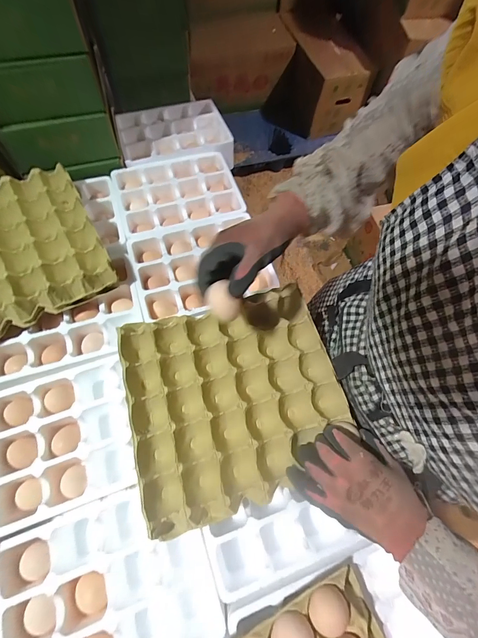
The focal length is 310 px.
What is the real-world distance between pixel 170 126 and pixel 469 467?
886 millimetres

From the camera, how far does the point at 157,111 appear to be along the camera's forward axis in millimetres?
776

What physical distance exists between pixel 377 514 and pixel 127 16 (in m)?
1.026

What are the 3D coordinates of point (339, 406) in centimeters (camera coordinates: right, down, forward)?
(13.9, 12.2, 42.5)

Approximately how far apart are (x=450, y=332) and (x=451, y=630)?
0.271 metres

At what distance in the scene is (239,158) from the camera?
1965 millimetres

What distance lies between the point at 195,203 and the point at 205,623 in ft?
2.185

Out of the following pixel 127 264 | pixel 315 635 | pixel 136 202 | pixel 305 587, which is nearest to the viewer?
pixel 315 635

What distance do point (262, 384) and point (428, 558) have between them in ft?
0.820

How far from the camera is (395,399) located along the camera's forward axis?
27.7cm

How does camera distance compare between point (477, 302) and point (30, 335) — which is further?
point (30, 335)

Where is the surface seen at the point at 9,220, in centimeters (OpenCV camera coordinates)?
(-39.4, -16.9, 52.5)

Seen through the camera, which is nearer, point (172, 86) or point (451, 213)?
point (451, 213)

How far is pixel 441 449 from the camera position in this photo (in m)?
0.229

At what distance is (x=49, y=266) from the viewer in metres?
0.486

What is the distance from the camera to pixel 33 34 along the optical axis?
0.641 metres

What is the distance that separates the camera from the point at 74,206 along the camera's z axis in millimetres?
543

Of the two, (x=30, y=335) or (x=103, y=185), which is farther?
(x=103, y=185)

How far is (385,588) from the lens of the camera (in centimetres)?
38.4

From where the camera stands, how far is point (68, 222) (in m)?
0.541

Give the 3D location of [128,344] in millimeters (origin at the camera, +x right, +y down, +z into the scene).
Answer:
(-166, 38, 456)

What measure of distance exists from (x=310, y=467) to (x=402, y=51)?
2327 millimetres

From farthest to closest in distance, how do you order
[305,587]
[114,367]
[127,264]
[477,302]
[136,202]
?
[136,202] > [127,264] > [114,367] > [305,587] > [477,302]
